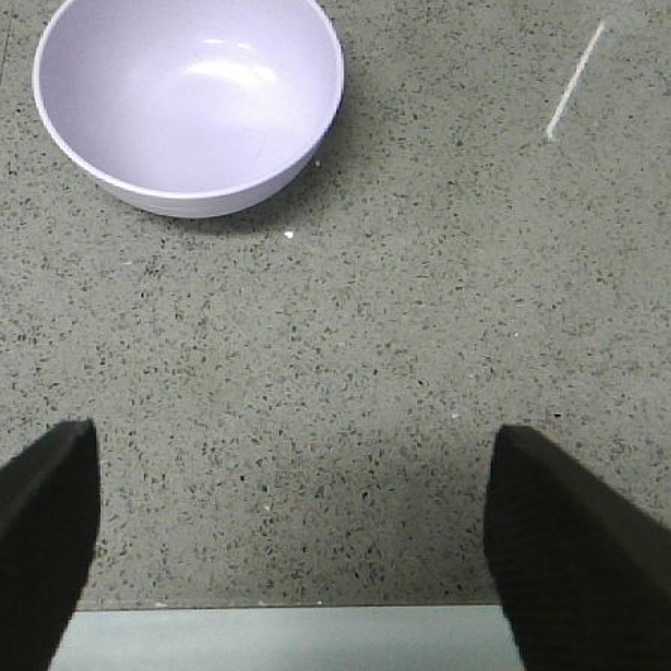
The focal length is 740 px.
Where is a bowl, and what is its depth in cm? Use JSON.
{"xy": [188, 71], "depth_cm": 37.4}
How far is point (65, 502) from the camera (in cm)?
10.1
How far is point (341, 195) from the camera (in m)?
0.366
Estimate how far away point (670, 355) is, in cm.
34.0
